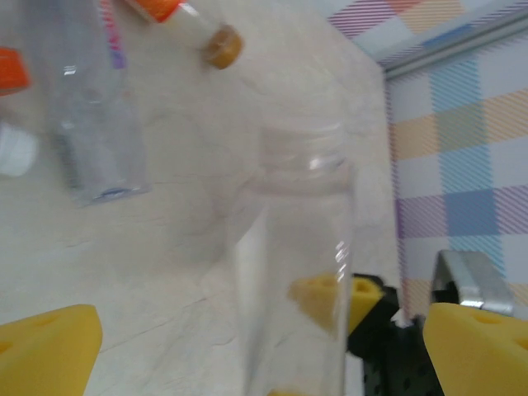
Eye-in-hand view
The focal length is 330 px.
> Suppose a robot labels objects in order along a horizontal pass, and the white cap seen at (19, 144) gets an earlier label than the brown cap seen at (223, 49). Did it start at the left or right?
left
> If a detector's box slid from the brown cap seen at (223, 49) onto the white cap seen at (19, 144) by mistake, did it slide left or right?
left
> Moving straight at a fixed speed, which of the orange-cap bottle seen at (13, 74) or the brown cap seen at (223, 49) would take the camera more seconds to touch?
the brown cap
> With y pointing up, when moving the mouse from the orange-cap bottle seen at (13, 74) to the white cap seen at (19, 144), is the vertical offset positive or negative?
negative
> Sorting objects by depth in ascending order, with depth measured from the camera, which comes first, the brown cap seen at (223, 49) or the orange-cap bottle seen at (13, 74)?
the orange-cap bottle
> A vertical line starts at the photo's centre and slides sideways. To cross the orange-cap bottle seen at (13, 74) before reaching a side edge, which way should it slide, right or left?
left
